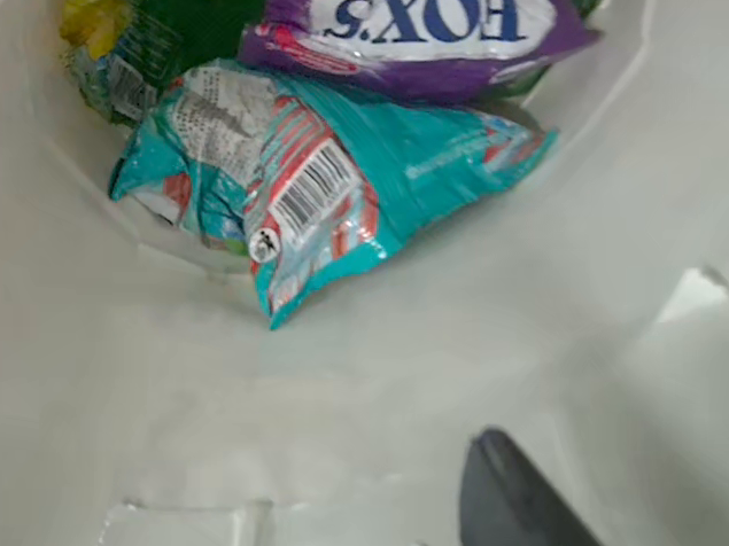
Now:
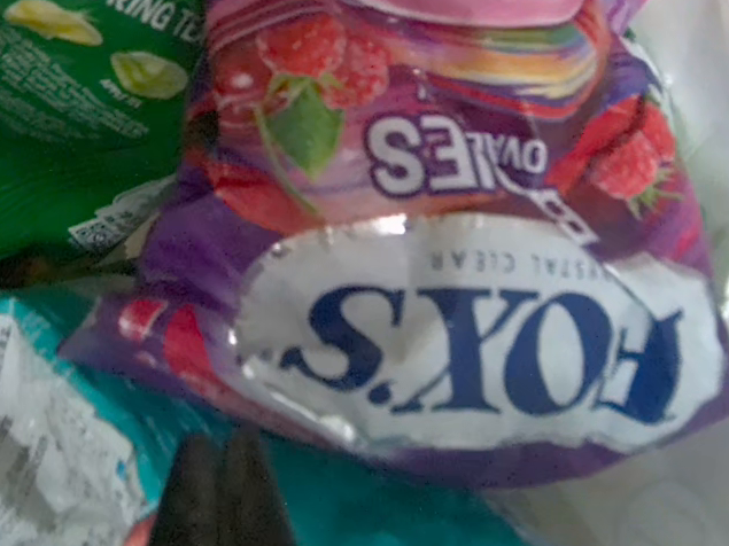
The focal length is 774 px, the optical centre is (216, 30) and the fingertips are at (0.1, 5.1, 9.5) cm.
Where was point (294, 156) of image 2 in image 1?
out of view
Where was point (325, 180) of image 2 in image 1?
out of view
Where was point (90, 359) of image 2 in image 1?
[251, 58]
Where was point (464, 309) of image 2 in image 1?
out of view
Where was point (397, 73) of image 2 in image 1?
out of view
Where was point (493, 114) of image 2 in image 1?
out of view
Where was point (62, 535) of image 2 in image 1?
[254, 140]
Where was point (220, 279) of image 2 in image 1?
[296, 12]
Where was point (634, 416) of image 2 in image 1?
[505, 40]
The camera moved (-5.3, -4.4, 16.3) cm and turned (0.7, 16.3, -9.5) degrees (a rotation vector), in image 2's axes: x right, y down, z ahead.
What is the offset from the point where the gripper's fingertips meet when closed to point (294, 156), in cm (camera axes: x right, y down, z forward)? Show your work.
Same point in image 1: out of view, so can't triangulate
Estimated depth ≈ 12.6 cm
Right of the camera ≈ 1.3 cm
Down from the camera ≈ 1.9 cm
Offset = (right, down, depth) - fingertips = (1.3, 1.9, 12.6) - (0.1, 5.1, 9.5) = (1.2, -3.2, 3.1) cm
Between the fingers? no
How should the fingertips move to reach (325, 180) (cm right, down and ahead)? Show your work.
Same point in image 1: out of view, so can't triangulate
Estimated depth ≈ 12.5 cm
Right of the camera = (x - centre x) · depth / focal length = (325 - 216) · 12.5 / 774 = 1.8 cm
Down from the camera = (y - centre y) · depth / focal length = (180 - 30) · 12.5 / 774 = 2.4 cm
Offset = (right, down, depth) - fingertips = (1.8, 2.4, 12.5) - (0.1, 5.1, 9.5) = (1.7, -2.7, 3.0) cm
Between the fingers? no
